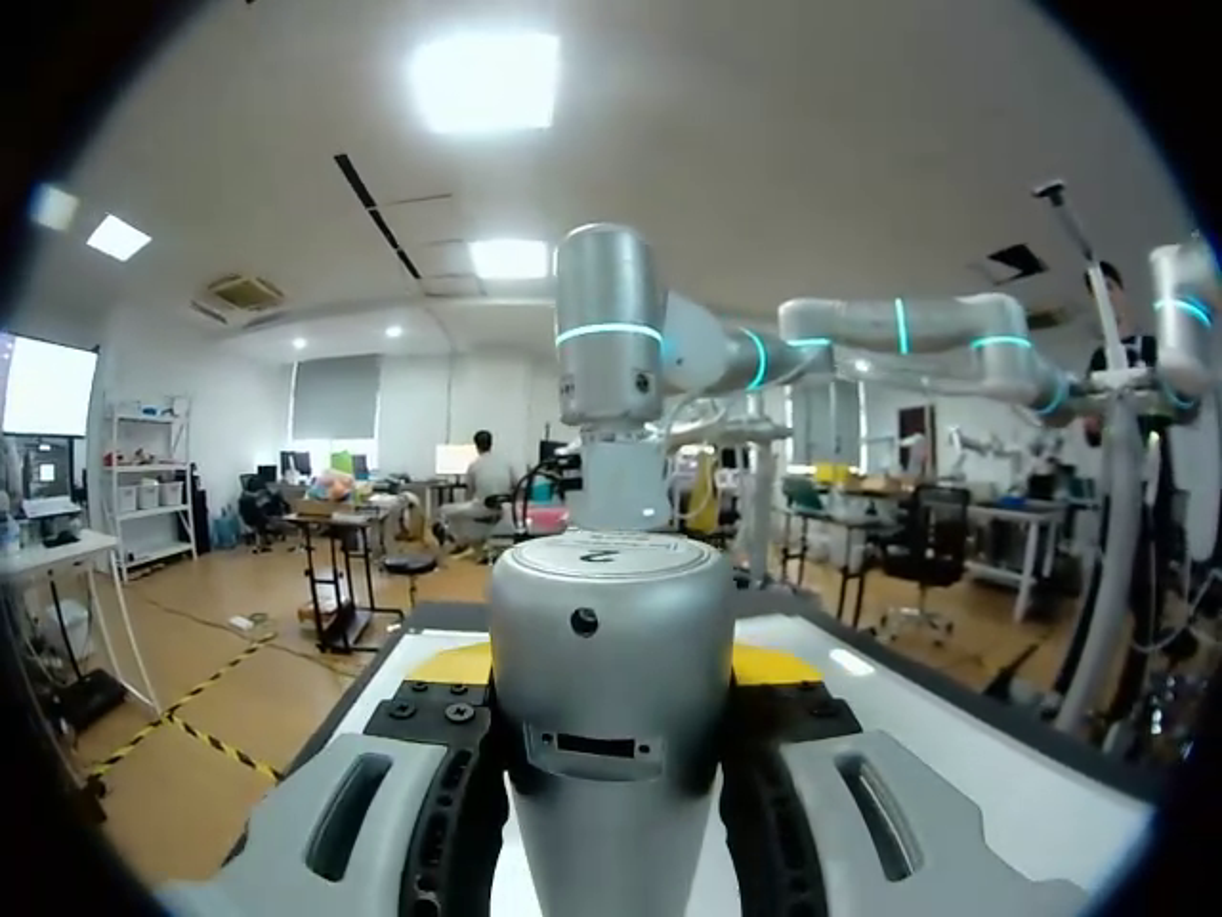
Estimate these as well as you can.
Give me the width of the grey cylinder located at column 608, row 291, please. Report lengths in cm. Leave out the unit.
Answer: 9.7
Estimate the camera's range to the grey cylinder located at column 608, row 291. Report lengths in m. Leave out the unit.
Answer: 0.323
